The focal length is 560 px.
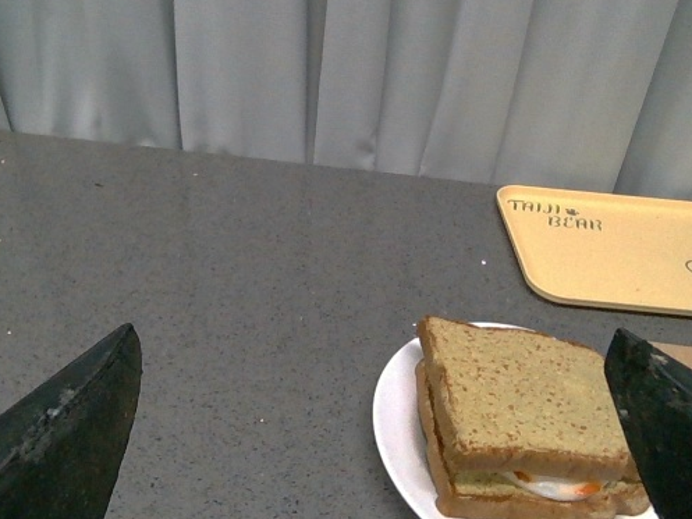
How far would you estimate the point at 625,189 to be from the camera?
29.26 inches

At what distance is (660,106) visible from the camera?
68.0 centimetres

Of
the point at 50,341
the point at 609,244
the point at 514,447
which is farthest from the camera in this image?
the point at 609,244

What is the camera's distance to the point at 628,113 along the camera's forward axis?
0.669 m

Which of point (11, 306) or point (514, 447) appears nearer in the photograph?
point (514, 447)

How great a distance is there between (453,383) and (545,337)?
10.1 cm

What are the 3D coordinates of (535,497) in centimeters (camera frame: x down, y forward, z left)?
(13.9, 33.2, -11.0)

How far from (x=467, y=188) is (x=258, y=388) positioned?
43.6 centimetres

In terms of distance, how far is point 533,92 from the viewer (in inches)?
26.37

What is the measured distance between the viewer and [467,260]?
59.6 cm

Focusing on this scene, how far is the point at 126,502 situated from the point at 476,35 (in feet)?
1.872

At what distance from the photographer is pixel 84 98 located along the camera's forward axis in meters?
0.738

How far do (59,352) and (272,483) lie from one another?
0.679ft

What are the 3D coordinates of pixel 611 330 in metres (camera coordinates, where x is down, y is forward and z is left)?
(0.065, 0.522, -0.243)

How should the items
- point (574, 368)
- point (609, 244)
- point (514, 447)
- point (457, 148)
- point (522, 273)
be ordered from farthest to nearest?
1. point (457, 148)
2. point (609, 244)
3. point (522, 273)
4. point (574, 368)
5. point (514, 447)

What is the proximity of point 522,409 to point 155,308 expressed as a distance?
0.315 metres

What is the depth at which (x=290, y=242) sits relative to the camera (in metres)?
0.593

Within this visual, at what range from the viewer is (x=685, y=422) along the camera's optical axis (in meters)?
0.082

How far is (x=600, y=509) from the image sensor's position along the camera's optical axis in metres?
0.335

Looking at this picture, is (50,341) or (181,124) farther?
(181,124)

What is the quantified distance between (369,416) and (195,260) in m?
0.247

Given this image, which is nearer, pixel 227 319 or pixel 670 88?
pixel 227 319

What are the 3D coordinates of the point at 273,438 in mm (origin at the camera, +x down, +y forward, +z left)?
(123, 383, 50)
